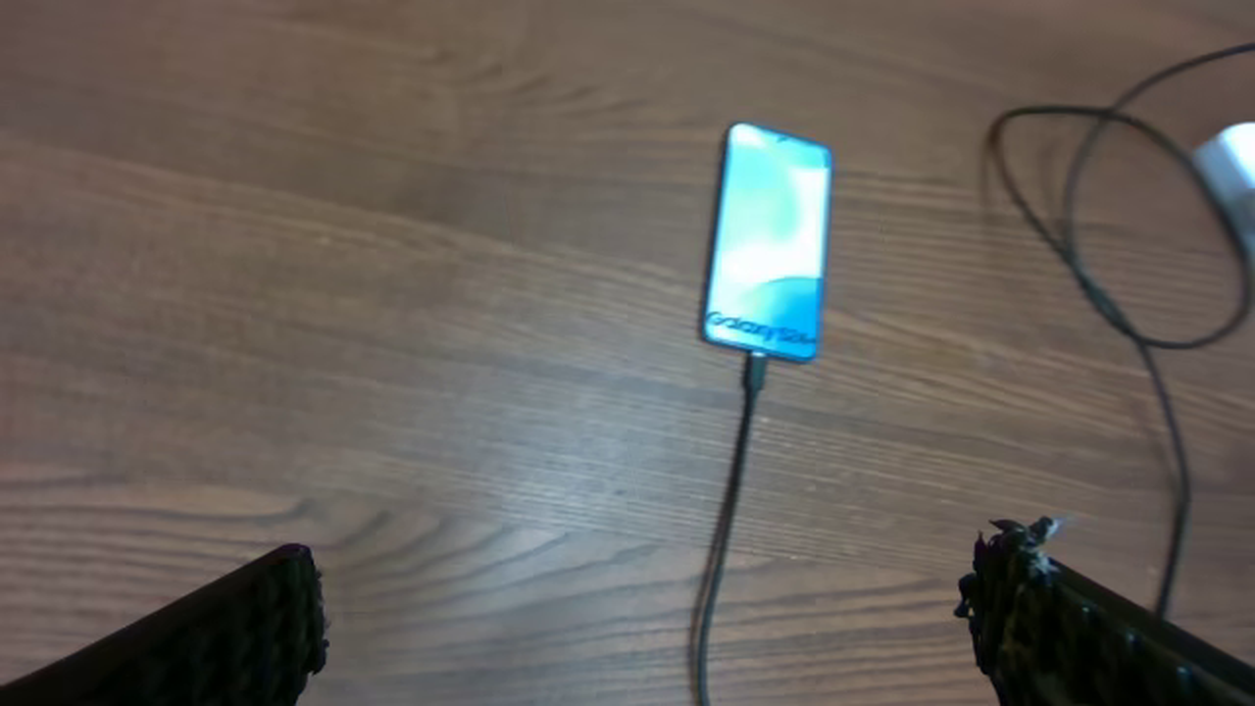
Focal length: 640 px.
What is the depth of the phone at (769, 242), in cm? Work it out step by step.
True span: about 7.5 cm
Opposite edges: (715, 235), (824, 249)
Apparent span = sqrt((824 - 715)^2 + (249 - 235)^2) = 110 px
Depth = focal length * true span / apparent span = 640 * 7.5 / 110 = 43.6 cm
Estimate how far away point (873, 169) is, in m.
0.457
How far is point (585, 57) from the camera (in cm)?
42.6
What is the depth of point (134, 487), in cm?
30.1
